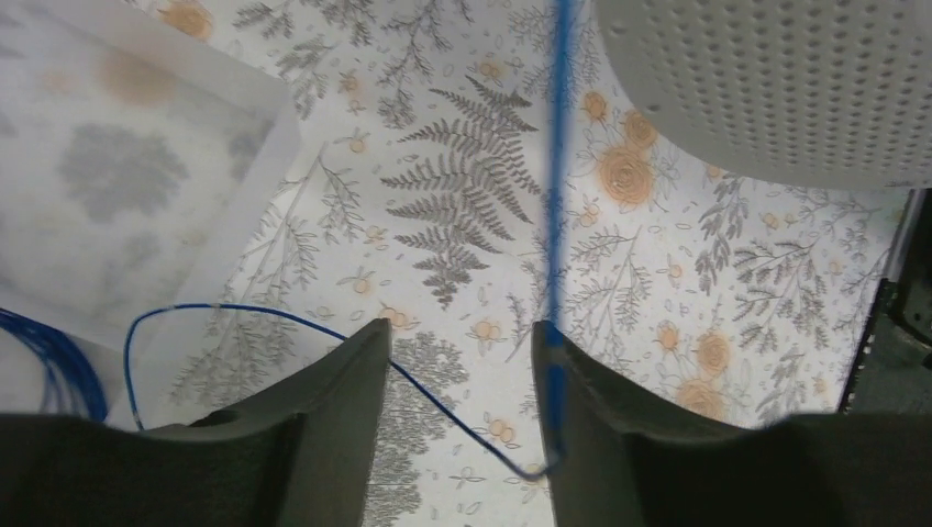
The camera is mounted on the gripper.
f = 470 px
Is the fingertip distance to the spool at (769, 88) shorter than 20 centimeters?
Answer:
Yes.
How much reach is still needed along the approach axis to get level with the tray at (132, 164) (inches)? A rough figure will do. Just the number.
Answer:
5
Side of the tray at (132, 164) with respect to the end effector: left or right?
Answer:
left
